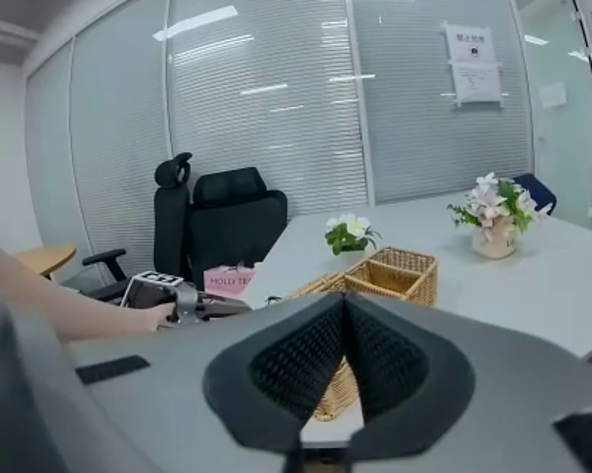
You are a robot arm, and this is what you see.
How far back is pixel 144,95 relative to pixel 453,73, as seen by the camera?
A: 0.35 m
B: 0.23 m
A
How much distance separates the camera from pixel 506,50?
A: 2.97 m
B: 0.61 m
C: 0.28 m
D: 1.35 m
B
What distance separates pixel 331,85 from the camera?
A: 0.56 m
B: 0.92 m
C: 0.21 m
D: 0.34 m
B
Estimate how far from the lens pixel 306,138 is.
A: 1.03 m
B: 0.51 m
A
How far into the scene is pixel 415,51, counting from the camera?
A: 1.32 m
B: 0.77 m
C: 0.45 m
B
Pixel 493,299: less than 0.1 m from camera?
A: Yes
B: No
B
